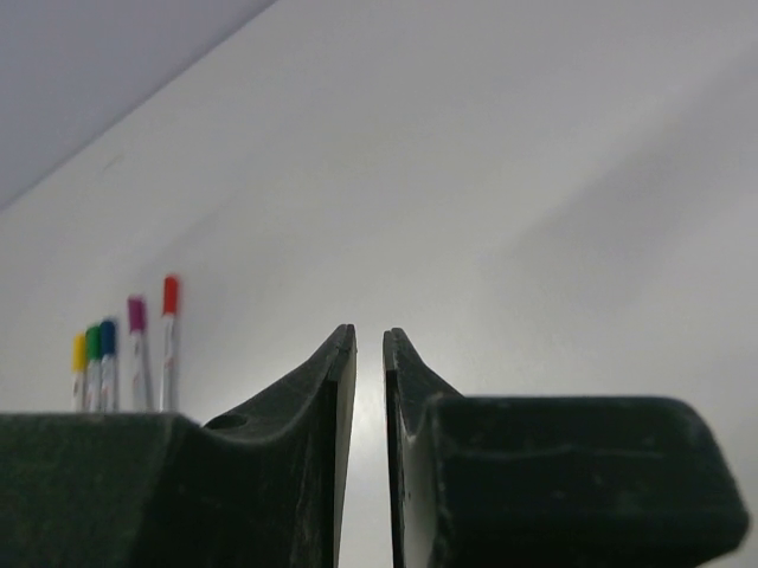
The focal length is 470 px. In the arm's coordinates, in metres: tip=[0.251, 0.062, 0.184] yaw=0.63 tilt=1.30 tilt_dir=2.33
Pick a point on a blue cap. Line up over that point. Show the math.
Blue cap: at (109, 326)
Where the gripper would land: (499, 402)
Gap right in the picture ≈ -0.380 m
Gap up in the picture ≈ 0.091 m
Picture right, in the arm's axes = (cos(yaw), sin(yaw)) = (cos(0.63), sin(0.63)) = (0.808, 0.589)
Picture up, in the arm's axes = (-sin(yaw), cos(yaw)) = (-0.589, 0.808)
Move = gap right * picture right + gap up * picture up = -0.380 * (0.808, 0.589) + 0.091 * (-0.589, 0.808) = (-0.361, -0.150) m
Target = tip + move = (0.251, 0.062) + (-0.361, -0.150) = (-0.110, -0.088) m
Distance to move = sqrt((-0.361)^2 + (-0.150)^2) = 0.391 m
Lined up before moving (within 0.02 m)? 0.391 >= 0.02, so no
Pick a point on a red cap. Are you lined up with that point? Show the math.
Red cap: at (172, 281)
Where the gripper would land: (499, 402)
Gap right in the picture ≈ -0.306 m
Gap up in the picture ≈ 0.130 m
Picture right, in the arm's axes = (cos(yaw), sin(yaw)) = (cos(0.63), sin(0.63)) = (0.808, 0.589)
Picture up, in the arm's axes = (-sin(yaw), cos(yaw)) = (-0.589, 0.808)
Move = gap right * picture right + gap up * picture up = -0.306 * (0.808, 0.589) + 0.130 * (-0.589, 0.808) = (-0.324, -0.075) m
Target = tip + move = (0.251, 0.062) + (-0.324, -0.075) = (-0.073, -0.013) m
Distance to move = sqrt((-0.324)^2 + (-0.075)^2) = 0.333 m
Lined up (within 0.02 m)? 0.333 >= 0.02, so no
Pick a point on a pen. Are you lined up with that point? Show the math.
Pen: at (167, 402)
Where the gripper would land: (499, 402)
Gap right in the picture ≈ -0.287 m
Gap up in the picture ≈ 0.012 m
Picture right, in the arm's axes = (cos(yaw), sin(yaw)) = (cos(0.63), sin(0.63)) = (0.808, 0.589)
Picture up, in the arm's axes = (-sin(yaw), cos(yaw)) = (-0.589, 0.808)
Move = gap right * picture right + gap up * picture up = -0.287 * (0.808, 0.589) + 0.012 * (-0.589, 0.808) = (-0.239, -0.159) m
Target = tip + move = (0.251, 0.062) + (-0.239, -0.159) = (0.012, -0.097) m
Distance to move = sqrt((-0.239)^2 + (-0.159)^2) = 0.287 m
Lined up (within 0.02 m)? 0.287 >= 0.02, so no
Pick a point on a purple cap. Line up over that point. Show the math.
Purple cap: at (135, 302)
Where the gripper would land: (499, 402)
Gap right in the picture ≈ -0.348 m
Gap up in the picture ≈ 0.112 m
Picture right, in the arm's axes = (cos(yaw), sin(yaw)) = (cos(0.63), sin(0.63)) = (0.808, 0.589)
Picture up, in the arm's axes = (-sin(yaw), cos(yaw)) = (-0.589, 0.808)
Move = gap right * picture right + gap up * picture up = -0.348 * (0.808, 0.589) + 0.112 * (-0.589, 0.808) = (-0.347, -0.114) m
Target = tip + move = (0.251, 0.062) + (-0.347, -0.114) = (-0.096, -0.052) m
Distance to move = sqrt((-0.347)^2 + (-0.114)^2) = 0.365 m
Lined up before moving (within 0.02 m)? 0.365 >= 0.02, so no
